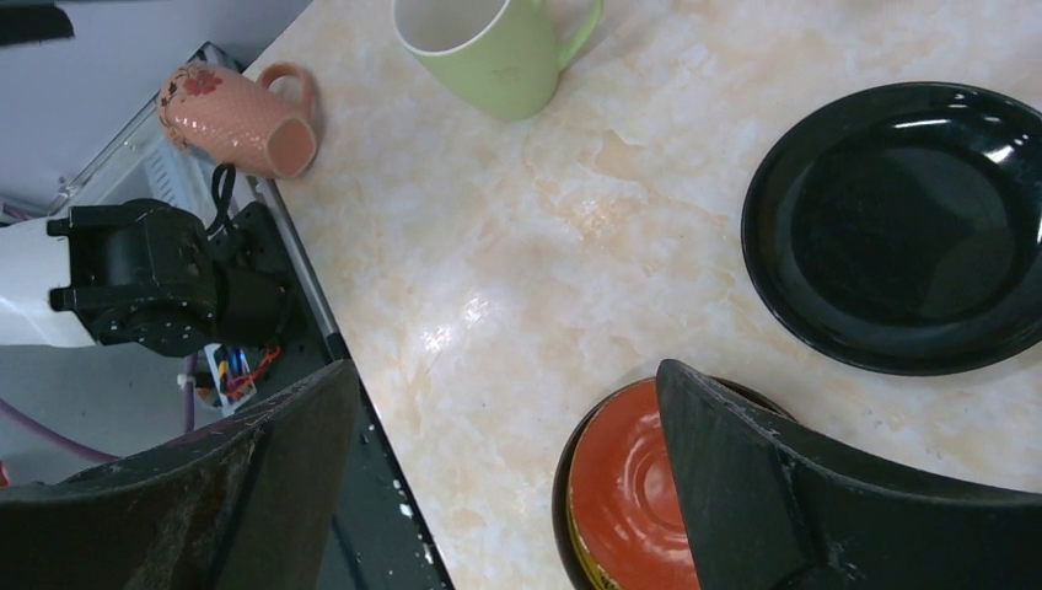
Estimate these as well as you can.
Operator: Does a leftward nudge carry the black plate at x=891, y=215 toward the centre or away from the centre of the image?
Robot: toward the centre
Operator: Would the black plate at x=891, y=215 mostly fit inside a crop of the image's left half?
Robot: no
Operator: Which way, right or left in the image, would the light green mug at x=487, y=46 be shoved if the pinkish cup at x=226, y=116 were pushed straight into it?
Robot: right
